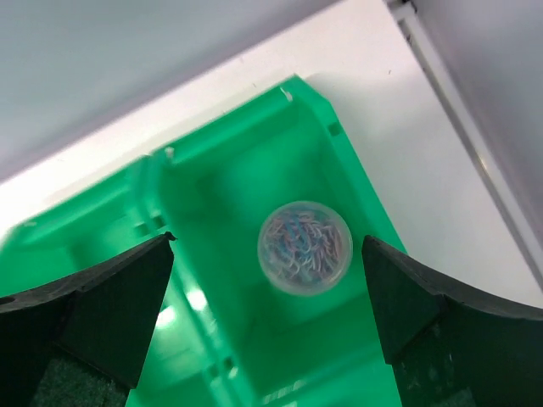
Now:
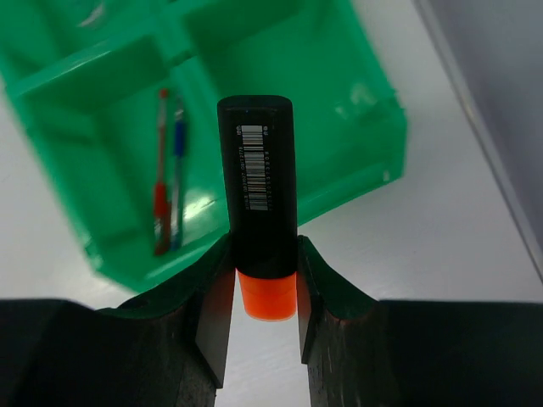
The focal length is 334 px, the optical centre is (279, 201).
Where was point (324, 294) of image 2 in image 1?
on the gripper
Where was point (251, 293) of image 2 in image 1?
moved
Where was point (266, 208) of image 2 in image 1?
moved
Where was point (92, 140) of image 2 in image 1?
out of view
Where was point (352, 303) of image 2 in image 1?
on the gripper
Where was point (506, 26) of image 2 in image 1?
out of view
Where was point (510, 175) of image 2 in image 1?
out of view
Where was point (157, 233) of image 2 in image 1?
out of view
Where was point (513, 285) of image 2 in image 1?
out of view
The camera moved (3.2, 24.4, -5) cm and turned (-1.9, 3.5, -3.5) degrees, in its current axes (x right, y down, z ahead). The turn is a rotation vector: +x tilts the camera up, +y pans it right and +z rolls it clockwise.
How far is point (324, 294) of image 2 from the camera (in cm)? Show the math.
Same point in image 1: it moves with the camera, so can't triangulate
Depth ~ 8.2 cm
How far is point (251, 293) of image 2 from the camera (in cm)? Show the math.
Same point in image 1: it moved, so can't triangulate
Depth ~ 14.7 cm
